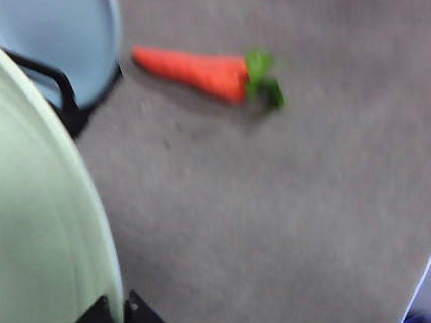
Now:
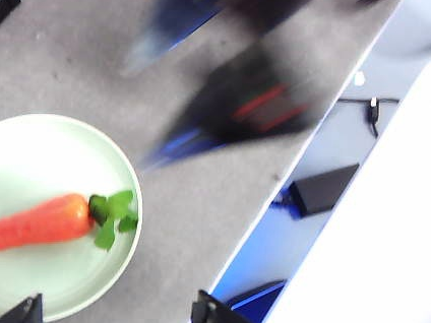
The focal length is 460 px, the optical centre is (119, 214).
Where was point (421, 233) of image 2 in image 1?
out of view
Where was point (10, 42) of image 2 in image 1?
[117, 116]
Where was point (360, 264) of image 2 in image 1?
out of view
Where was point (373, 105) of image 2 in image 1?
out of view
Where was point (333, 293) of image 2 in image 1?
out of view
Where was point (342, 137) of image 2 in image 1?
out of view
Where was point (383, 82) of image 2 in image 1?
out of view
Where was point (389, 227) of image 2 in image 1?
out of view
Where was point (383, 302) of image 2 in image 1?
out of view
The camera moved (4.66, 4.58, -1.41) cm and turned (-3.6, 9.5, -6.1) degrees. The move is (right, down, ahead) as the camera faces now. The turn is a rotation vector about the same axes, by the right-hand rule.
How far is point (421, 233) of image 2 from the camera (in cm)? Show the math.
Match in image 1: out of view, so can't triangulate
Depth ≈ 40.8 cm
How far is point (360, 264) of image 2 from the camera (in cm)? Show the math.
Match in image 1: out of view, so can't triangulate
Depth ≈ 40.2 cm
